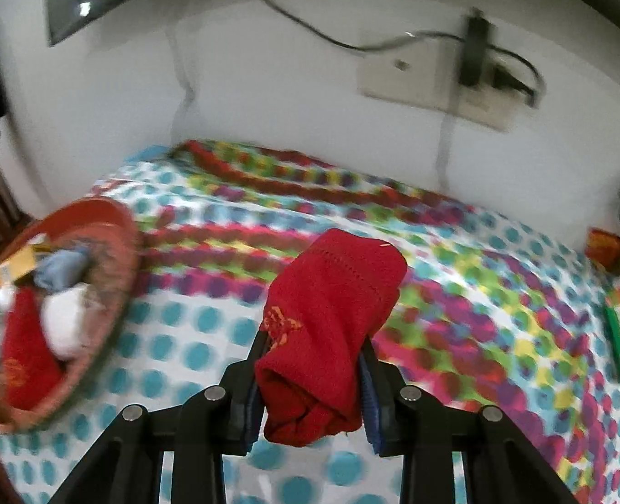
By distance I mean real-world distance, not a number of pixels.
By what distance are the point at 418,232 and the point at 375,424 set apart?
0.248 metres

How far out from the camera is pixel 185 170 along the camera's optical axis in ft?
1.221

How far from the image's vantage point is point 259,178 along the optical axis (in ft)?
1.212

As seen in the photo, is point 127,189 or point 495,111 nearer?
point 495,111

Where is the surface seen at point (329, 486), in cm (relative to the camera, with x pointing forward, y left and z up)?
(12.9, -1.2, -14.4)

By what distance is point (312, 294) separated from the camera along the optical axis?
0.104 metres

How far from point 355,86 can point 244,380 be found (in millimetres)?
311

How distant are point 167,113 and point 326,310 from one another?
45.3 cm

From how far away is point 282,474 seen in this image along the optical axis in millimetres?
135

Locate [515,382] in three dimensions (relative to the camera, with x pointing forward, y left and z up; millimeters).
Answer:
(165, -167, -103)

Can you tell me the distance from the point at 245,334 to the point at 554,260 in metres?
0.367

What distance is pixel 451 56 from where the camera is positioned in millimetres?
207

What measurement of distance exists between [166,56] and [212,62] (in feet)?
0.307

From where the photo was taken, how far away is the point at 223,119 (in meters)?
0.366

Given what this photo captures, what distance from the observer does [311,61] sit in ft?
0.897

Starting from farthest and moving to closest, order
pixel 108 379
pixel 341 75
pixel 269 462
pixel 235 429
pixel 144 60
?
1. pixel 144 60
2. pixel 341 75
3. pixel 108 379
4. pixel 269 462
5. pixel 235 429

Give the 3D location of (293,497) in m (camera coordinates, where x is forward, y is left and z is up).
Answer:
(0.123, 0.010, -0.150)

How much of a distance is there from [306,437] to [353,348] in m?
0.037

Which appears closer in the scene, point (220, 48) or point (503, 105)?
point (503, 105)

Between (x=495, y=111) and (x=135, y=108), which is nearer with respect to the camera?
(x=495, y=111)

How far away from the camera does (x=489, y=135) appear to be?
9.87 inches

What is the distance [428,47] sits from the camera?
0.211 metres

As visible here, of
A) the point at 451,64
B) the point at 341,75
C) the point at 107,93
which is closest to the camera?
the point at 451,64
